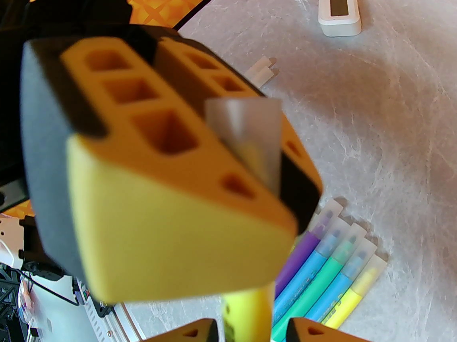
**Where would you grab the green pen seen at x=326, y=275, its left or right side, to pull it out toward the nearest side edge of the image?**
Right.

**On a round trip from its current spot to the yellow pen seen at x=376, y=265 and back, does the gripper's return leg head left in the camera view?**
Yes.

**In the camera view, which side of the green pen seen at x=326, y=275, left or right, faces toward the gripper?**
Left.

